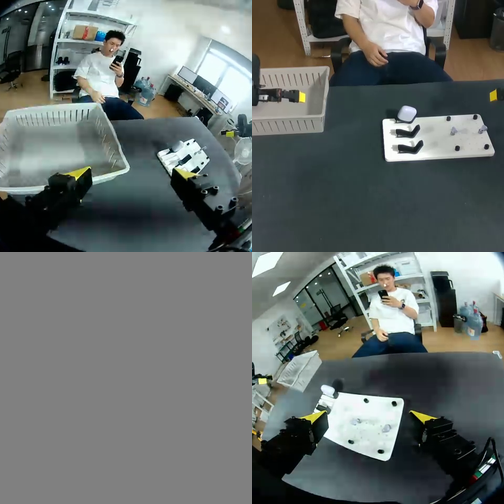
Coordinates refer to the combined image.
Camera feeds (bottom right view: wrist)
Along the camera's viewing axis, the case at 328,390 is 13.3 inches out.
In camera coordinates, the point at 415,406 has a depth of 10.1 inches.
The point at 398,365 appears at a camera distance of 14.4 inches.
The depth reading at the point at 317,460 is 8.9 inches.
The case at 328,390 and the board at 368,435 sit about 7.7 inches from each other.
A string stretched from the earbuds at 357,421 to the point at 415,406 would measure 5.9 inches.
